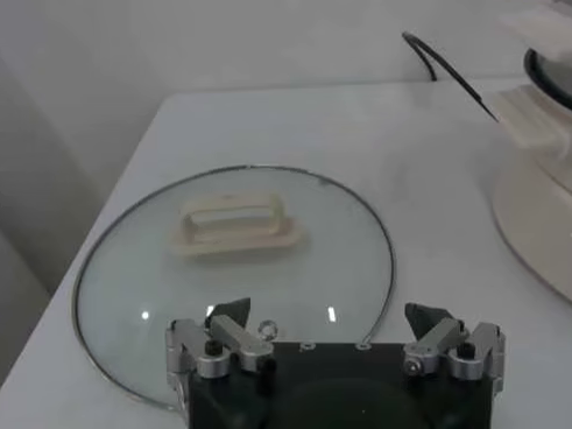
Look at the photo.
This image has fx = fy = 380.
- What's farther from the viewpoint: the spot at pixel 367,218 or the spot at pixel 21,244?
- The spot at pixel 21,244.
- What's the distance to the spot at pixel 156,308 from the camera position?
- 31.4cm.
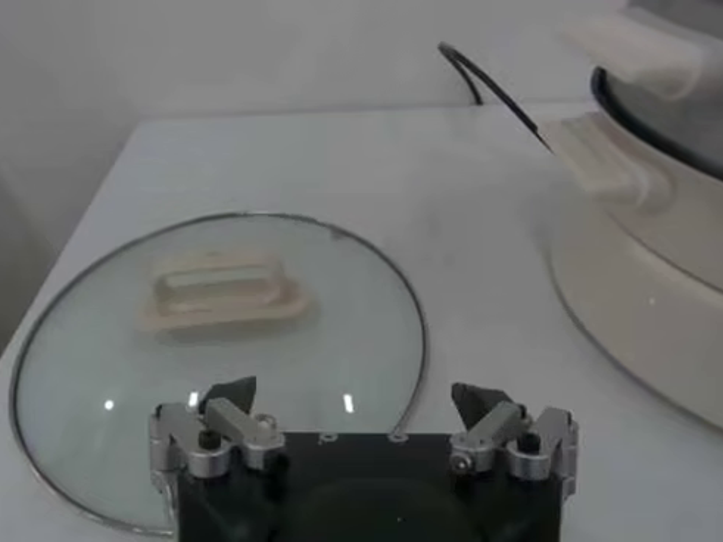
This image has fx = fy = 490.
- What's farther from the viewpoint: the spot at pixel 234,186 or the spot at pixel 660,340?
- The spot at pixel 234,186.
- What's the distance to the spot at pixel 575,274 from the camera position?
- 35.5cm.
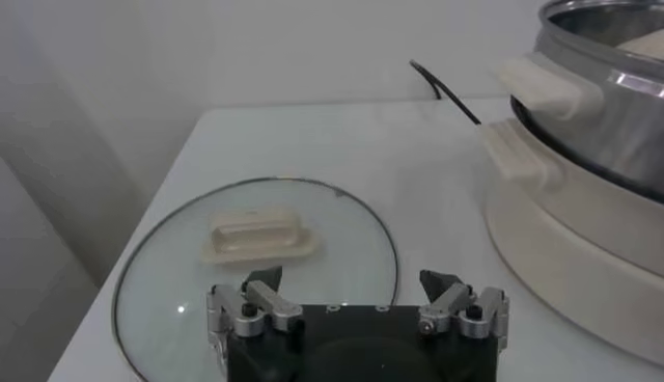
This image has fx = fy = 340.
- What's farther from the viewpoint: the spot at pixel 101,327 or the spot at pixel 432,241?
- The spot at pixel 432,241.
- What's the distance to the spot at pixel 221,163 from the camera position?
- 49.6cm.
